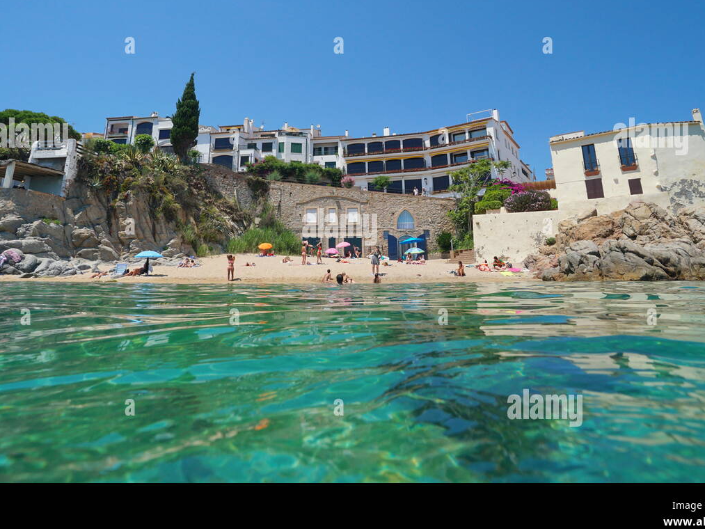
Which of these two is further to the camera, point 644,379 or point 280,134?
point 280,134

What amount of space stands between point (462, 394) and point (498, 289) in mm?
9553

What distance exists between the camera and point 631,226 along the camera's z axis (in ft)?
65.6

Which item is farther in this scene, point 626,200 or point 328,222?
point 328,222

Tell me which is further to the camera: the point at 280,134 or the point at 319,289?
the point at 280,134

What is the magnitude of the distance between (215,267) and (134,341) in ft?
63.2

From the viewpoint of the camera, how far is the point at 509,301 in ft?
25.3

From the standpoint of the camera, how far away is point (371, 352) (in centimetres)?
345

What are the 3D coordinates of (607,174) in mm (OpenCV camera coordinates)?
(16058, -5694, 24110)

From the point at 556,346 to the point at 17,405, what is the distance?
13.5 feet

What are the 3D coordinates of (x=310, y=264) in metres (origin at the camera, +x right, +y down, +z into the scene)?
(-2.69, 0.01, 23.39)

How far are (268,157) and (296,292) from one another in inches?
1503

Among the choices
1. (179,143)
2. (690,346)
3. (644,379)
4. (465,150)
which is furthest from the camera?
(465,150)

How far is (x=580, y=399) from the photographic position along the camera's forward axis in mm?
2320

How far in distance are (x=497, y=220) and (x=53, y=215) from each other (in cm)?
2734

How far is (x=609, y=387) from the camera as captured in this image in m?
2.49

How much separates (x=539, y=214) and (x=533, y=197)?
227 centimetres

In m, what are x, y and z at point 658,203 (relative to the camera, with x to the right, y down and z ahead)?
(17.43, -3.49, 21.95)

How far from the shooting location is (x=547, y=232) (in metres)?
23.0

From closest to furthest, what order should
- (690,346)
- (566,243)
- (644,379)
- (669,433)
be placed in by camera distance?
(669,433), (644,379), (690,346), (566,243)

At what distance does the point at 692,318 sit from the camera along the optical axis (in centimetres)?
506

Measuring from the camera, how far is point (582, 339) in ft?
12.6

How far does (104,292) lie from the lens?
10422mm
